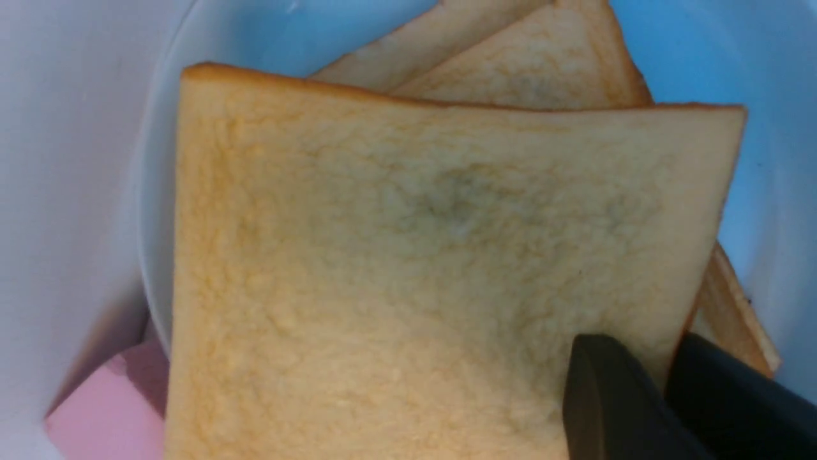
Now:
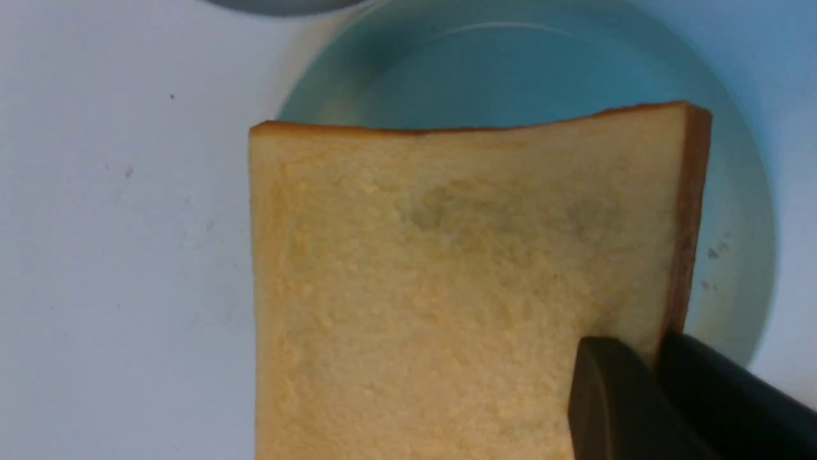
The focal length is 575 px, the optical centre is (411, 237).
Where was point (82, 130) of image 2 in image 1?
out of view
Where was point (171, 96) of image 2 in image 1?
out of view
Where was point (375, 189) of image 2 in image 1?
moved
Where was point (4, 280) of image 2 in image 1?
out of view
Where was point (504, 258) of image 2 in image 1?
moved
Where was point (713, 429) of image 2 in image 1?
on the gripper
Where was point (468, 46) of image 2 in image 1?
out of view
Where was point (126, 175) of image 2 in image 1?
out of view
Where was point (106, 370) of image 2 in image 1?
out of view
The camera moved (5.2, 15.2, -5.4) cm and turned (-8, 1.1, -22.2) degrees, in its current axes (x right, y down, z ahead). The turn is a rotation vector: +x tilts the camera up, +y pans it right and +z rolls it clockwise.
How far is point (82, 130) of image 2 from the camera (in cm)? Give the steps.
Match in image 1: out of view, so can't triangulate
Estimated depth ≈ 26.3 cm
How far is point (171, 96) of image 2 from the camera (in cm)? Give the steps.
Match in image 1: out of view, so can't triangulate
Estimated depth ≈ 25.0 cm
